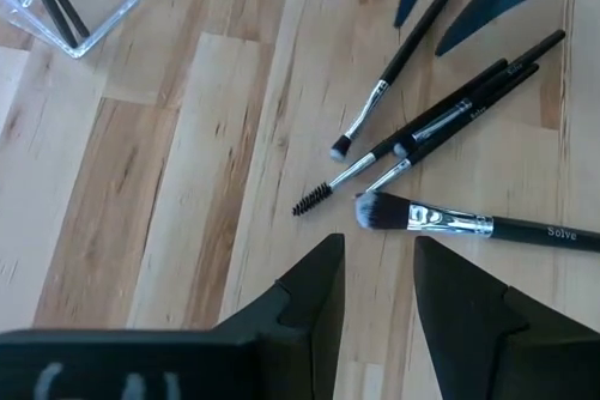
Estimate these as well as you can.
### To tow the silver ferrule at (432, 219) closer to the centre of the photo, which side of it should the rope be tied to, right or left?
Left.

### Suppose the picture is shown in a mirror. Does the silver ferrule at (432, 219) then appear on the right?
No.

